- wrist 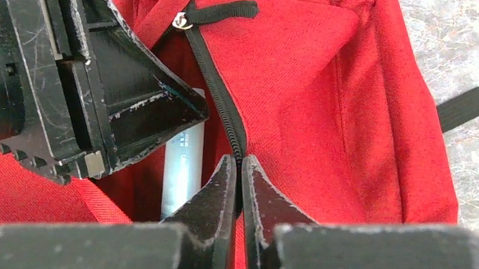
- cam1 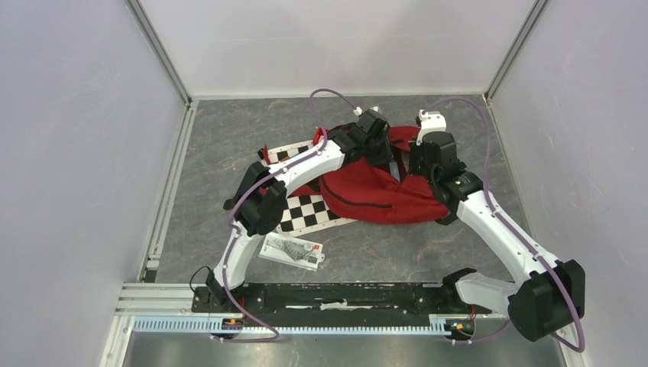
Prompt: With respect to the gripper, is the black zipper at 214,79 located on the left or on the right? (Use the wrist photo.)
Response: left

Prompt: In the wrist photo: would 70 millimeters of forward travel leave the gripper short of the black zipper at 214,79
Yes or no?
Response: no

